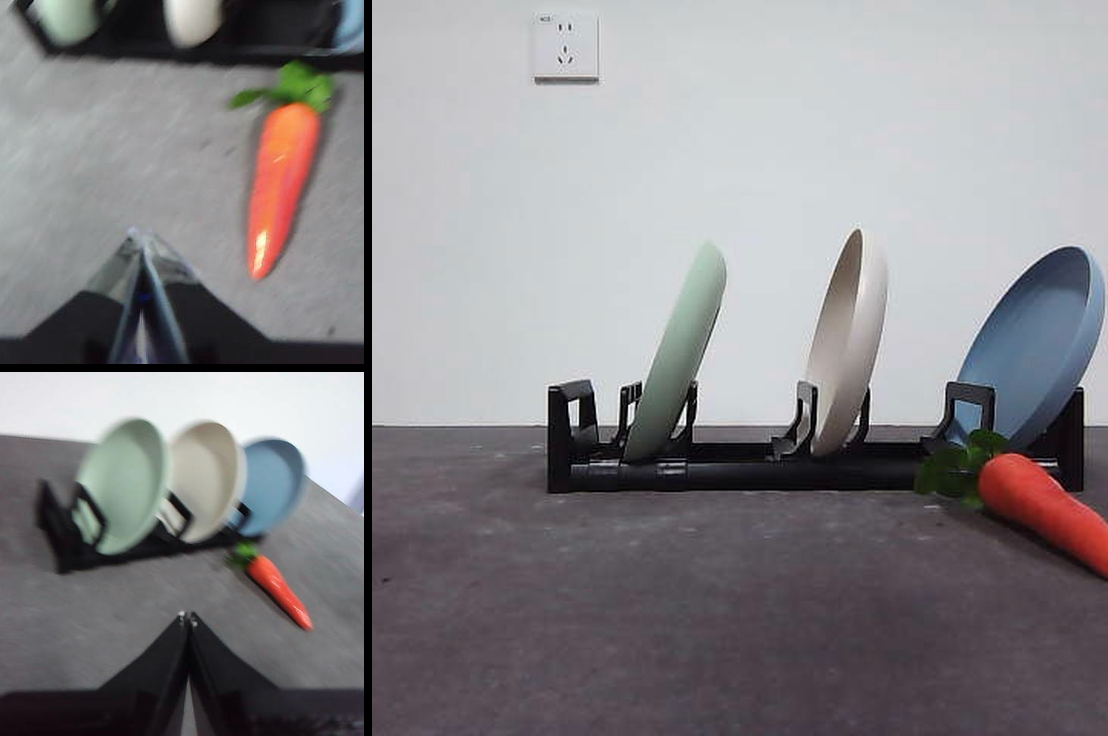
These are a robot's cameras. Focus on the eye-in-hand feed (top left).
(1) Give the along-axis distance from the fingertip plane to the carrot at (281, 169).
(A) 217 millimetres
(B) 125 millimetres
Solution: A
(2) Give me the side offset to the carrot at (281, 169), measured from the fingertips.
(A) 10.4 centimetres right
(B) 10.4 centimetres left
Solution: A
